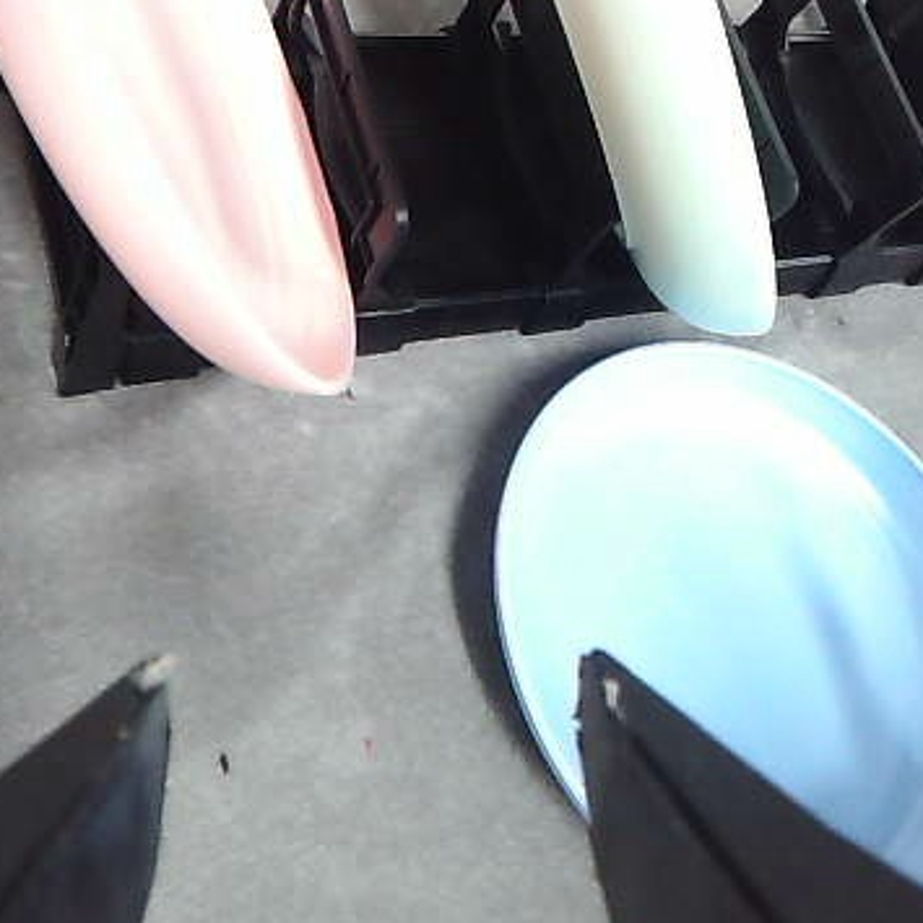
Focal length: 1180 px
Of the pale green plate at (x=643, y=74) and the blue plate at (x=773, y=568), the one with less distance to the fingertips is the pale green plate.
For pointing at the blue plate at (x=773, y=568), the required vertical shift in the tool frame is down.
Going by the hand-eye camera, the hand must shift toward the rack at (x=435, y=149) up.
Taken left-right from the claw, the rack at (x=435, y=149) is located 2.0 centimeters to the right.
